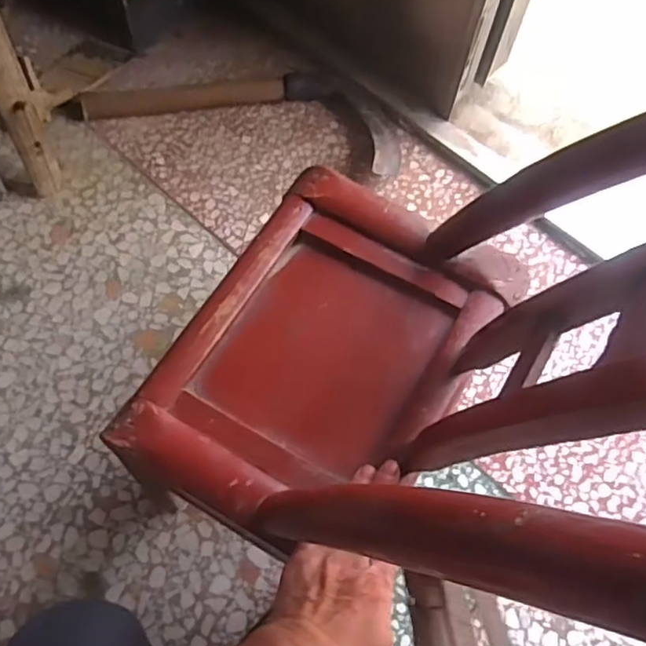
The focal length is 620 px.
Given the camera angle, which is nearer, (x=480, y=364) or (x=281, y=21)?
(x=480, y=364)

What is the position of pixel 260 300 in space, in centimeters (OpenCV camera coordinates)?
(-5.8, -2.0, 57.1)

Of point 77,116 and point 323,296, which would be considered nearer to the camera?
point 323,296

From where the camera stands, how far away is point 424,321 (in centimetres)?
57.9

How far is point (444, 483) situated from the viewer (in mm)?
737

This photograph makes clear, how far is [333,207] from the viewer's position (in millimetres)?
620

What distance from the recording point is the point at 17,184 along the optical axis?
0.91m

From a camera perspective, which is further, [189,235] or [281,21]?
[281,21]

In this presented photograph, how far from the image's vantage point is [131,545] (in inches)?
26.66

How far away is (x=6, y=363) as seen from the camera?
0.78 meters

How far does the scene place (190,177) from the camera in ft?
3.05

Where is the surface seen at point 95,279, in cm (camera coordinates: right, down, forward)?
(-31.3, -5.9, 84.0)

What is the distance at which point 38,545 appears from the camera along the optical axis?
671 mm

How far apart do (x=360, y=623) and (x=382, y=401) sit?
0.21m

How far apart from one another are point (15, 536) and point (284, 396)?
0.38 metres

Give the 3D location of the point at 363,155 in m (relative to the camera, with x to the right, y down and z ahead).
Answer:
(0.060, -0.250, 0.955)

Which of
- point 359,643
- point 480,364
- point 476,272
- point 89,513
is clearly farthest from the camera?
point 89,513

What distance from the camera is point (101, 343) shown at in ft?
2.60

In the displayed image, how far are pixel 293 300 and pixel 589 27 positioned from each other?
2.850 feet

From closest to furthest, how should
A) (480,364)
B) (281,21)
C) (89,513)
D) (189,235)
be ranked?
(480,364) → (89,513) → (189,235) → (281,21)

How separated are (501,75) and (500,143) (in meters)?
0.18

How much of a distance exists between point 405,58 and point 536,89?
8.85 inches

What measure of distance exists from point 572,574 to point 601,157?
0.32 m
